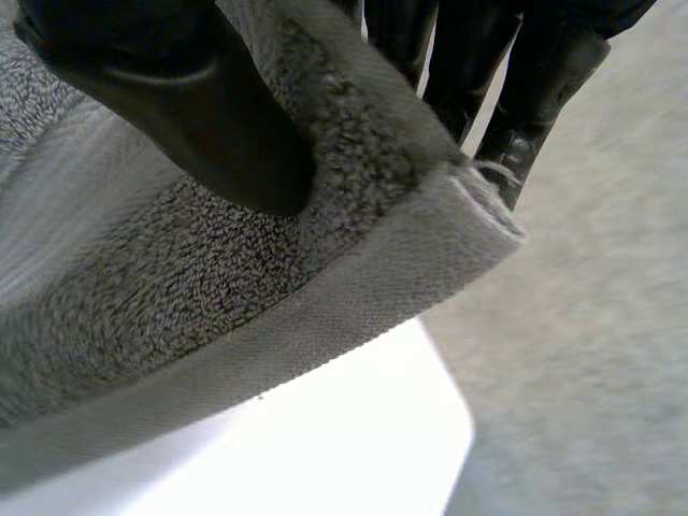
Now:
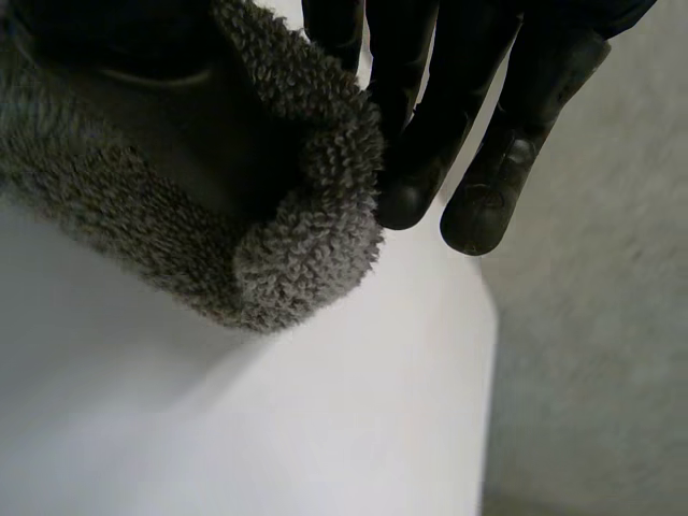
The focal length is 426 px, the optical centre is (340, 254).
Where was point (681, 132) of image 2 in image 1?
[622, 270]
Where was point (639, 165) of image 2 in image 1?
[589, 296]
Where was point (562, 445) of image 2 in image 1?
out of view
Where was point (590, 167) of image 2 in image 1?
[547, 295]
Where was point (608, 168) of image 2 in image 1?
[563, 297]
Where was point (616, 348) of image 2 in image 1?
[593, 468]
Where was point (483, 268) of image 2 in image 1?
[461, 380]
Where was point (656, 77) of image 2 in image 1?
[593, 222]
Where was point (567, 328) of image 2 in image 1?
[543, 443]
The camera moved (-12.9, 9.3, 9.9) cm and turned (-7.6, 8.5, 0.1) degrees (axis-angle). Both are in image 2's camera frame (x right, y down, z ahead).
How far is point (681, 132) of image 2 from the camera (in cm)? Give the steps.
Match in image 1: (622, 270)
Lens distortion: small
Without the rotation = (622, 270) rotated by (7.6, -8.5, -0.1) degrees = (539, 214)
Disparity in x = 539 − 681 = -142 px
Pixels from centre = 539 − 340 = 199 px
Depth = (focal length × move right − pixels from centre × move ahead) ÷ disparity = (426 × (-12.9) − 199 × 9.9) ÷ (-142) = (-5495.4 − 1970.1) ÷ (-142) = -7465.5 ÷ (-142) = 52.6 cm
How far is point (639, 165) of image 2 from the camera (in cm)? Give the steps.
Match in image 1: (589, 296)
Lens distortion: small
Without the rotation = (589, 296) rotated by (7.6, -8.5, -0.1) degrees = (510, 238)
Disparity in x = 510 − 639 = -129 px
Pixels from centre = 510 − 340 = 170 px
Depth = (focal length × move right − pixels from centre × move ahead) ÷ disparity = (426 × (-12.9) − 170 × 9.9) ÷ (-129) = (-5495.4 − 1683) ÷ (-129) = -7178.4 ÷ (-129) = 55.6 cm
